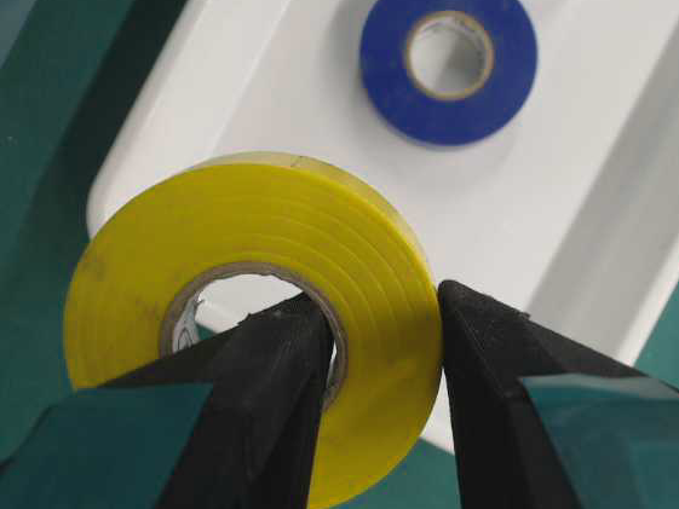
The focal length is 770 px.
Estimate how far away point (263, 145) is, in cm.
34.3
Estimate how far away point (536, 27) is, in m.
0.343
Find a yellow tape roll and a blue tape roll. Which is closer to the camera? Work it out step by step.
Yellow tape roll: at (292, 215), depth ≈ 12.1 cm
Blue tape roll: at (442, 121), depth ≈ 32.5 cm
Depths: 12.1 < 32.5
Closer to the camera: yellow tape roll
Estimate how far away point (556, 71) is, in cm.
34.4
